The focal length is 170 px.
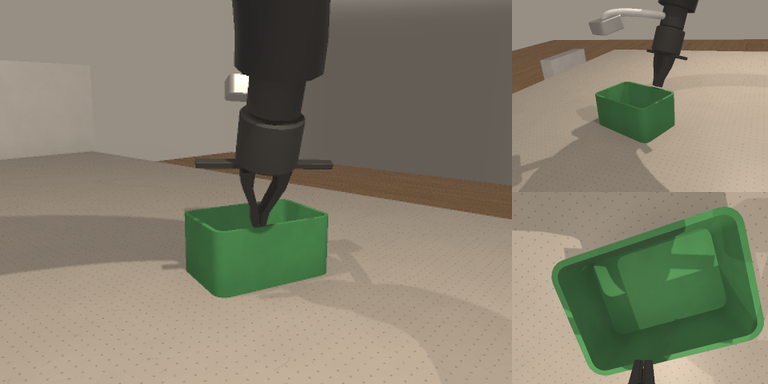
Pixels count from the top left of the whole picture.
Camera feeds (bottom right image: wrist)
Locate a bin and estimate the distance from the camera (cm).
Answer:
(662,293), 19.3 cm

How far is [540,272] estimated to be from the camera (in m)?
0.211

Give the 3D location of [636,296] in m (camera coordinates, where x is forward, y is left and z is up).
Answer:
(0.198, 0.003, -0.010)

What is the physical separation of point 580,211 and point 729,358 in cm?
23.9

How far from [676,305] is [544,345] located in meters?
0.175

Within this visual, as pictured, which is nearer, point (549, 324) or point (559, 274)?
point (559, 274)

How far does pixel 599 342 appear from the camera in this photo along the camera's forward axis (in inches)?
6.52

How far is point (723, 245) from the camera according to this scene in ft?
0.483

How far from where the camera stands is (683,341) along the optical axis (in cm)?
14.7

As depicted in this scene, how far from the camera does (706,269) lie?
0.593ft

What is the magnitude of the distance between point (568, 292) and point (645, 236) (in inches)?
2.98

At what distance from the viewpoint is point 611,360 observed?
0.159m

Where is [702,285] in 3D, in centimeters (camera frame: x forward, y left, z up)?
(18.5, -6.9, 0.3)

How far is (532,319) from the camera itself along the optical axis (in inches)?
8.87

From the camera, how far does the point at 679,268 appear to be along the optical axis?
0.185 meters

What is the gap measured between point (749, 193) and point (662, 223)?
9.1cm
